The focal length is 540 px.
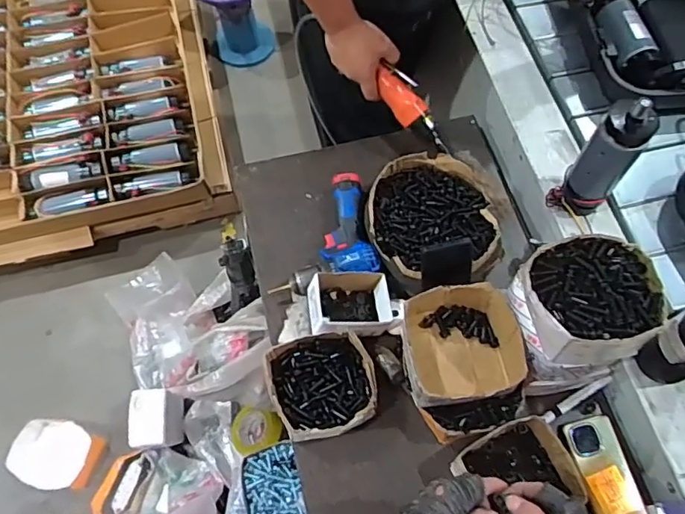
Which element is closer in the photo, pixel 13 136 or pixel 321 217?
pixel 321 217

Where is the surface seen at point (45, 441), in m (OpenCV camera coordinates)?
(-0.745, 0.466, 1.426)

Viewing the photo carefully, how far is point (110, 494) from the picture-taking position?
1370mm

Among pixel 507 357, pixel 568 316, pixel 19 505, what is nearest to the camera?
pixel 568 316

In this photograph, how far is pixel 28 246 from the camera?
1.598 metres

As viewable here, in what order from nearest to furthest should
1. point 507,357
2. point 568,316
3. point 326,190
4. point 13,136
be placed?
point 568,316, point 507,357, point 326,190, point 13,136

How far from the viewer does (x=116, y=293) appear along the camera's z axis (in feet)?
5.252

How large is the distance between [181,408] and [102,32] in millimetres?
1226

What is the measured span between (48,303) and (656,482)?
1.578 meters

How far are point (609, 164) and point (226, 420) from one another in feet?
3.479

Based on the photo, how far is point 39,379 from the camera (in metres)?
1.604

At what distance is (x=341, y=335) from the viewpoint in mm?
822

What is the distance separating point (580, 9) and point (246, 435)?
3.955 ft

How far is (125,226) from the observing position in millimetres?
1639

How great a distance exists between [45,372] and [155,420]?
1.612 feet

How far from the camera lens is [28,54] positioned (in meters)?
1.769

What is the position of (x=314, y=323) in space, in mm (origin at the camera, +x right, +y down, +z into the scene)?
(-41, 102, 836)

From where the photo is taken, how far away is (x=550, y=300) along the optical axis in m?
0.645

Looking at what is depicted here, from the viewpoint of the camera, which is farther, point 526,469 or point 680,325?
point 526,469

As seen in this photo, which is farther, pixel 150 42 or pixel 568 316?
pixel 150 42

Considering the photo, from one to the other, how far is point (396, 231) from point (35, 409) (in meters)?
1.245

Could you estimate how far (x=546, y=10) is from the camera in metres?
1.127

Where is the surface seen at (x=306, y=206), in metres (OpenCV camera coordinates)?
(-0.065, -0.093, 1.010)
